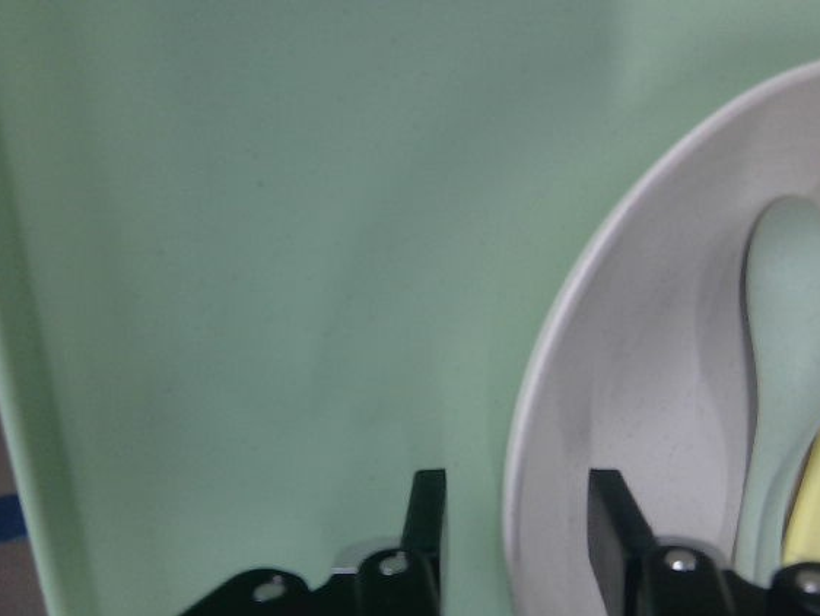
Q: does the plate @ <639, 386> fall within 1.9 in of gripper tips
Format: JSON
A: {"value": false}
